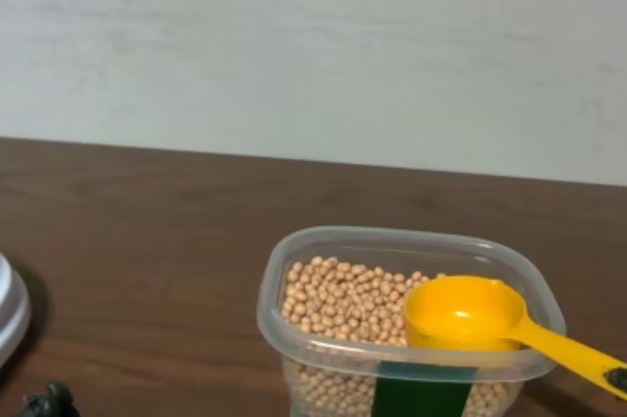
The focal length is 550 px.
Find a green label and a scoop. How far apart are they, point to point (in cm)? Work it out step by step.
Green label: at (421, 409), depth ≈ 28.2 cm
Scoop: at (473, 312), depth ≈ 31.7 cm
Offset across the image ≈ 5.8 cm
Depth offset = 31.7 - 28.2 = 3.5 cm
Distance = √(offset across the image² + depth offset²) = √(5.8² + 3.5²) = 6.8 cm
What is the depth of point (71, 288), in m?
0.388
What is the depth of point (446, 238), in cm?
34.7
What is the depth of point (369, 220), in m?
0.510
